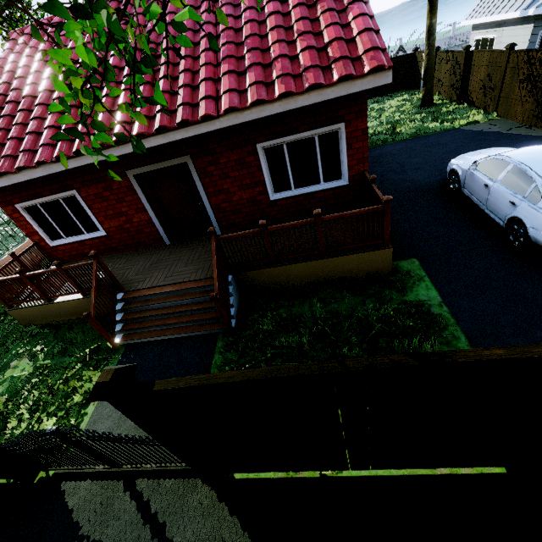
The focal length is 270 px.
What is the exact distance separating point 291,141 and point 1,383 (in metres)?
8.75

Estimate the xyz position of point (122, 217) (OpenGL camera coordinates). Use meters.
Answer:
(-4.21, 1.52, -7.68)

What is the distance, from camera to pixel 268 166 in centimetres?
665

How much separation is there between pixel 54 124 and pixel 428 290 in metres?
9.26

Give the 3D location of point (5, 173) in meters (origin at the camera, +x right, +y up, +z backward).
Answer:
(-6.45, 2.38, -6.58)

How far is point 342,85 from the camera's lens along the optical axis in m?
5.03

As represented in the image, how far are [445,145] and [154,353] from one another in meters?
12.7

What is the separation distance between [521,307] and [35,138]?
35.6 ft

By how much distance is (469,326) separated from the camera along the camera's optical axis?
468 cm

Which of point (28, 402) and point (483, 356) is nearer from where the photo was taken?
point (483, 356)

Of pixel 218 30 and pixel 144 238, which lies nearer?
pixel 218 30

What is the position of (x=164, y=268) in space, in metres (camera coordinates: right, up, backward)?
(-2.78, 0.06, -7.08)

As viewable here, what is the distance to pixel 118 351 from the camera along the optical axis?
20.5 ft

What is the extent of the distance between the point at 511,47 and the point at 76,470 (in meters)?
18.4

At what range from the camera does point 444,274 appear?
5.68 m

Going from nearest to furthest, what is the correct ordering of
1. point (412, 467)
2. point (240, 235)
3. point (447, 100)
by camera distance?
point (412, 467), point (240, 235), point (447, 100)

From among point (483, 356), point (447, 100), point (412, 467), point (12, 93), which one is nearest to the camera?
point (483, 356)

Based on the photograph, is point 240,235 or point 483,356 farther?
point 240,235

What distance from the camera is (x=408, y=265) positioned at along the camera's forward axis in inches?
242

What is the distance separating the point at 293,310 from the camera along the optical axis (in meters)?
5.93

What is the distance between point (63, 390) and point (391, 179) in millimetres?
11075

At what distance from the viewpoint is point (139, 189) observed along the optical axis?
7094mm

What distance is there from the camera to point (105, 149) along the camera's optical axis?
19.5 ft
